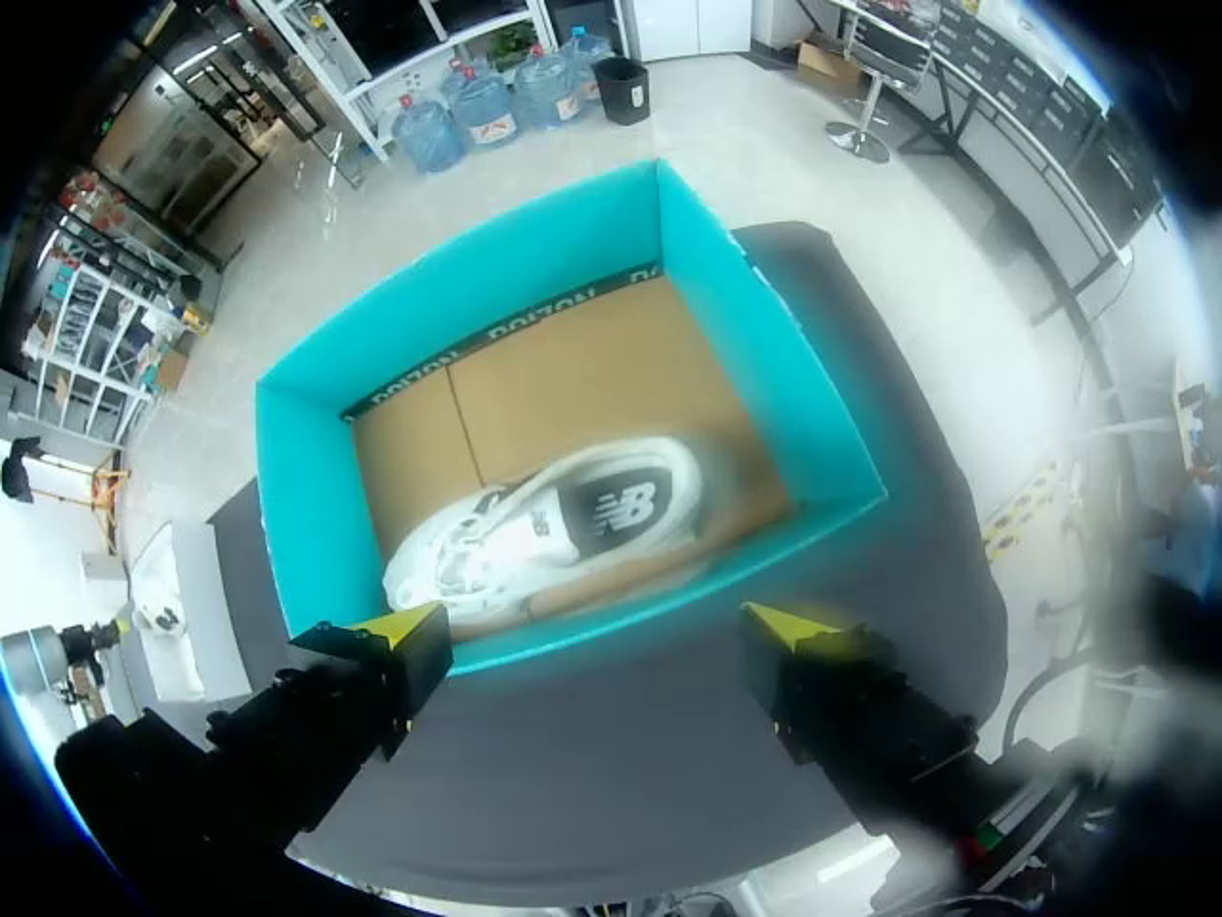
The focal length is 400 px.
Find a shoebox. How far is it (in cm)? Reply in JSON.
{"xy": [600, 314], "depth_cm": 38.4}
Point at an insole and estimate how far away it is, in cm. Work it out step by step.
Position in the image: (608, 511)
Edges: (611, 473), (627, 540)
Size in pixels = sqrt((627 - 611)**2 + (540 - 473)**2) = 69 px
Actual size ~ 5.1 cm
Distance from the camera = focal length * actual size / size in pixels = 400 * 5.1 / 69 = 29.6 cm
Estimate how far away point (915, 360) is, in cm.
103.2
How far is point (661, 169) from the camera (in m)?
0.244
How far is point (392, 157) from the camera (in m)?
1.689
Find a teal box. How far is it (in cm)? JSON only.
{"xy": [631, 218], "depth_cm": 29.5}
